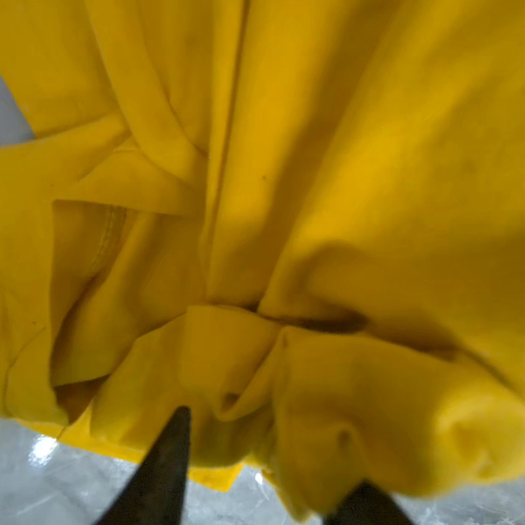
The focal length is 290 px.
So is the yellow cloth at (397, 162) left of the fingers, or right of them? right
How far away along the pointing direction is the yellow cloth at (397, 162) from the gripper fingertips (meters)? around 0.010 m
